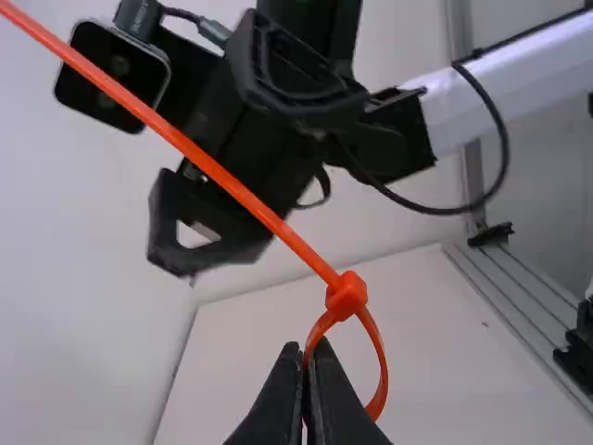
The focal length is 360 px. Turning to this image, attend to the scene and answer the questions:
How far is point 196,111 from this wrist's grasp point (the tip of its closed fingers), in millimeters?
132

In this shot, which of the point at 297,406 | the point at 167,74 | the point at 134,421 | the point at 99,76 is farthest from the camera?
the point at 134,421

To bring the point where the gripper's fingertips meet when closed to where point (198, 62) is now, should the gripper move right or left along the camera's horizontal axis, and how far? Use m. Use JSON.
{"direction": "left", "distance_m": 0.055}

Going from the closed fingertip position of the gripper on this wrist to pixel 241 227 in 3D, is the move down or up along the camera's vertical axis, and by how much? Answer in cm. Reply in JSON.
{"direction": "up", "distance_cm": 3.4}

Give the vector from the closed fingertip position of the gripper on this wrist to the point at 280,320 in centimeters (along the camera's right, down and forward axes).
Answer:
(-5.8, 19.0, 77.0)

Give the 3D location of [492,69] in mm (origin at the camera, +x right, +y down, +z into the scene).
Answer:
(133, -111, 253)

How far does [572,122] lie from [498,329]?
0.55 meters

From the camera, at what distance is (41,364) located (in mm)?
497

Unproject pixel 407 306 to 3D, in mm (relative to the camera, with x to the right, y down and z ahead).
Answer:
(223, 174, 783)

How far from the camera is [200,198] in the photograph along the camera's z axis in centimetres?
17.6

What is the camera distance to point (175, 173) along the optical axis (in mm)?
181

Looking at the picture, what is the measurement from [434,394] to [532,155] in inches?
24.92

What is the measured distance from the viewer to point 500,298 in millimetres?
701

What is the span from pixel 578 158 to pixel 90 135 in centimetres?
113.8

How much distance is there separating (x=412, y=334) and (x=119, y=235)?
637mm

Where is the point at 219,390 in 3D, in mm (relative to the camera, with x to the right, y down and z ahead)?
(-169, 326, 712)

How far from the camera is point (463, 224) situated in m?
0.96

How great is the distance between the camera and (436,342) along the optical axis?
2.199 ft

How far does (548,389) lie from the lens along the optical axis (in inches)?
20.92

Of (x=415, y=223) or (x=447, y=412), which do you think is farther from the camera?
(x=415, y=223)

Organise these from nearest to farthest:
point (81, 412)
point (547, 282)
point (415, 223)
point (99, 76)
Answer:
point (99, 76), point (81, 412), point (547, 282), point (415, 223)

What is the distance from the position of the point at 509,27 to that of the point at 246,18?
2.857 ft

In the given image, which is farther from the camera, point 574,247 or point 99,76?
point 574,247

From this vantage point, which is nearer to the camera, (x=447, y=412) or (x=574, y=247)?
(x=447, y=412)

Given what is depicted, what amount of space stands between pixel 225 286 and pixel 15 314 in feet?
1.83

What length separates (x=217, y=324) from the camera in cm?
91.5

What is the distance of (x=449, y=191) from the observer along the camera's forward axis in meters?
0.92
